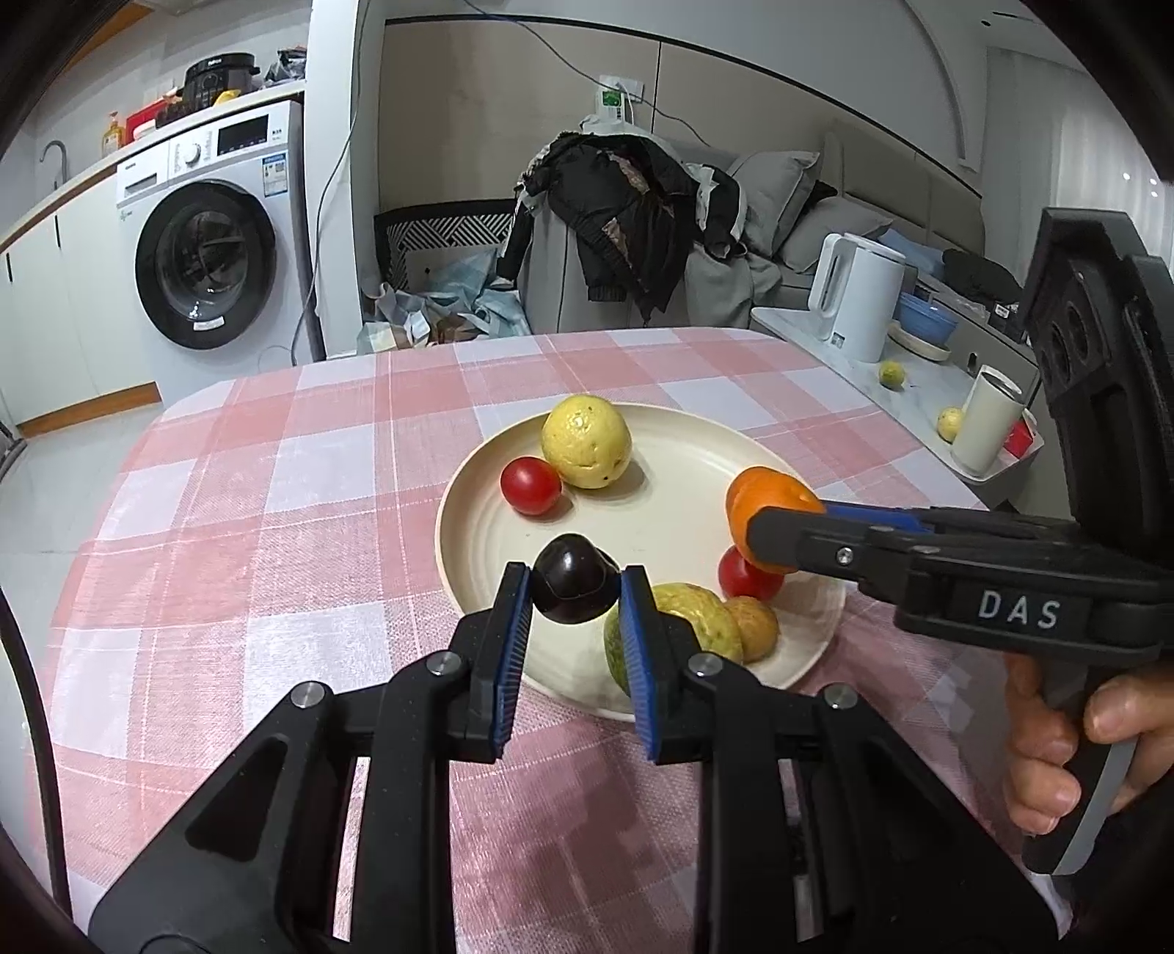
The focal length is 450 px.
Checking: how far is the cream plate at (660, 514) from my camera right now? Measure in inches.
Its depth is about 9.4 inches.
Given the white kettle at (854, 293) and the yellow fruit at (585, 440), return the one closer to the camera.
It looks like the yellow fruit is nearer.
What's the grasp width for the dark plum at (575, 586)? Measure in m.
Approximately 0.023 meters.
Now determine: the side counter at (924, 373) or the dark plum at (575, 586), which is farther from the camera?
The farther one is the side counter.
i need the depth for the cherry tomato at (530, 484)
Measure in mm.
Depth: 221 millimeters.
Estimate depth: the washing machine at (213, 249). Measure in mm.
905 millimeters.
